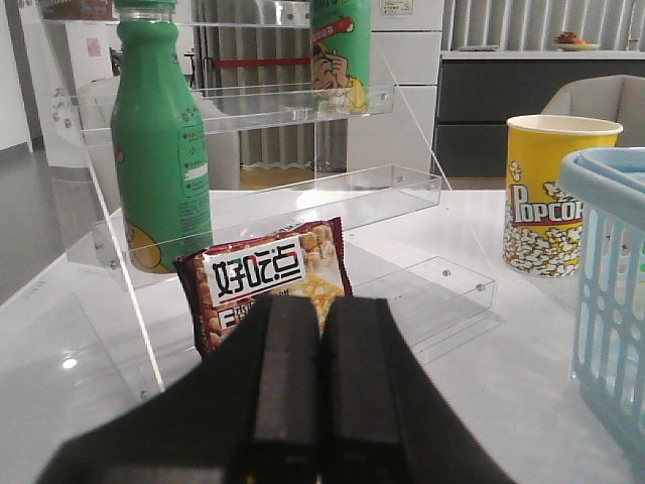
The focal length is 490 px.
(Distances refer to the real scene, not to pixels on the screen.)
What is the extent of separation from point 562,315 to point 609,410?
169mm

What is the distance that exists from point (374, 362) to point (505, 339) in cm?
43.1

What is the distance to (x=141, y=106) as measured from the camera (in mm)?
341

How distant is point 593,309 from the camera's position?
367mm

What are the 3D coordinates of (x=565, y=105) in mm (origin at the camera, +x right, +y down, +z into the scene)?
(906, -427, 1861)

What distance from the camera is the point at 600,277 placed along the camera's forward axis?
0.35 m

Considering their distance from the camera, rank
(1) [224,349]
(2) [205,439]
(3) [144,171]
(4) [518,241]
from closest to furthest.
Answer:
(2) [205,439], (1) [224,349], (3) [144,171], (4) [518,241]

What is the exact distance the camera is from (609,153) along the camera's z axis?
0.38 metres

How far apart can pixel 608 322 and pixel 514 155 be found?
0.27m

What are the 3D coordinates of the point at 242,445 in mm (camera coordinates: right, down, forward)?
(-11, 31, 68)

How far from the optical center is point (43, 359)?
442mm

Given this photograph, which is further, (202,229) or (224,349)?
(202,229)

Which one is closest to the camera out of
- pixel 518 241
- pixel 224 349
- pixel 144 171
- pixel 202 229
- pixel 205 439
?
pixel 205 439

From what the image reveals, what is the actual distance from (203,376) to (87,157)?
35.3cm

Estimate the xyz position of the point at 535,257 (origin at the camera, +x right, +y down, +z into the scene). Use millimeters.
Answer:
(252, 45, 589)

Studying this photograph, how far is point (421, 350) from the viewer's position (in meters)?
0.46

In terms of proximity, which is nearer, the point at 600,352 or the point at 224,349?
the point at 224,349

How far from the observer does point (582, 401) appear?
392 millimetres

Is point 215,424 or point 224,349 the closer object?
point 215,424

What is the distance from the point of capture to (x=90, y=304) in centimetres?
53.6

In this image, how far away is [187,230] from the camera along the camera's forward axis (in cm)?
37.3

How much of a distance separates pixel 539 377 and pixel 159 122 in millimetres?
366
